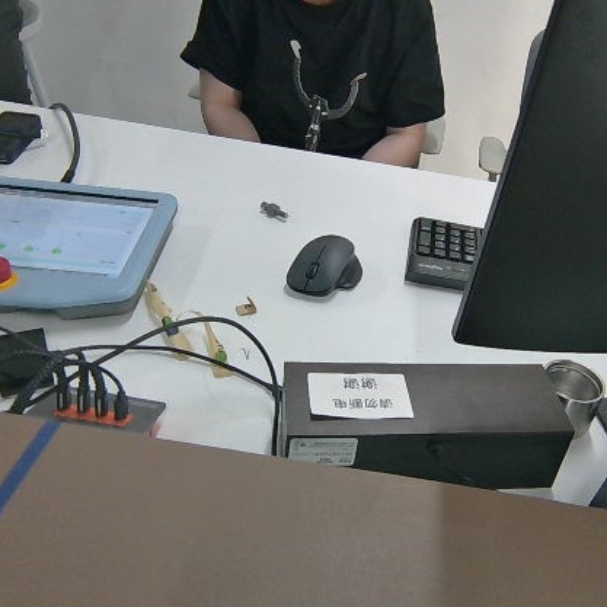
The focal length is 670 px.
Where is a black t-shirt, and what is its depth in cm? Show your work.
Pixel: (374, 32)
Edges: (187, 47), (437, 51)
Size in the image = sqrt((437 - 187)^2 + (51 - 47)^2) = 250 px
Real size: about 51.7 cm
Depth = focal length * real size / size in the image = 670 * 51.7 / 250 = 138.6 cm
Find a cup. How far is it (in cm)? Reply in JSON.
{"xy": [578, 386], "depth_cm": 62.3}
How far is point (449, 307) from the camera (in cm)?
76.0
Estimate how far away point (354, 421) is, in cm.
50.6
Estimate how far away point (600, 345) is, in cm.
50.6
